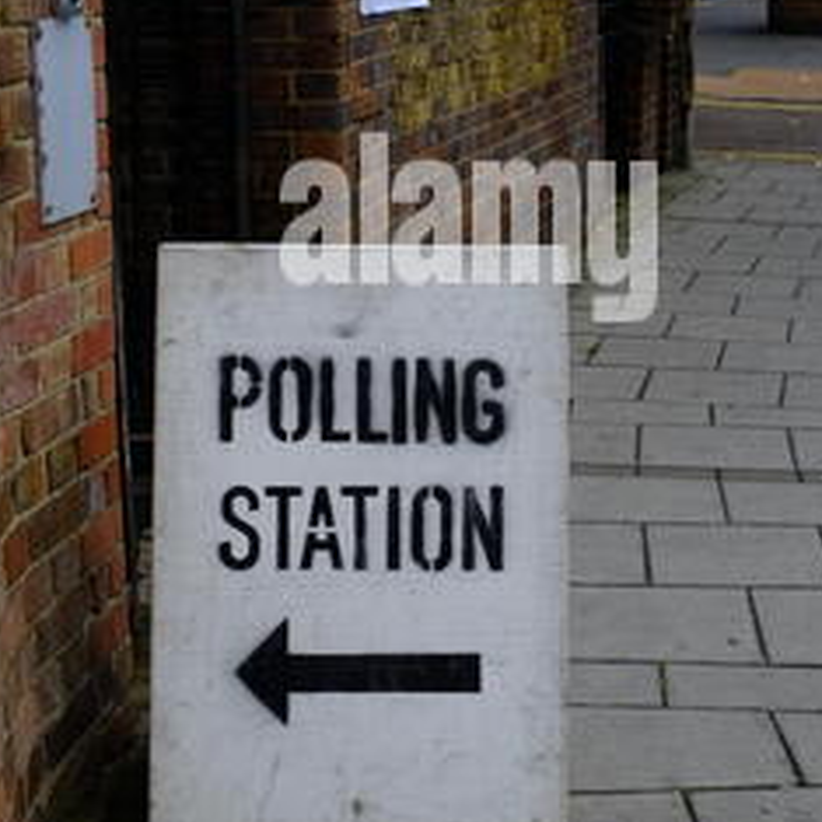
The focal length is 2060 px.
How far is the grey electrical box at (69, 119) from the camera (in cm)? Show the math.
Opposite edges: (62, 18), (70, 219)
Physical size ≈ 36.9 cm
Size in the image = √((70 − 62)² + (219 − 18)²) = 201 px
Distance from the camera = focal length × physical size / size in the image = 2060 × 36.9 / 201 = 378.2 cm
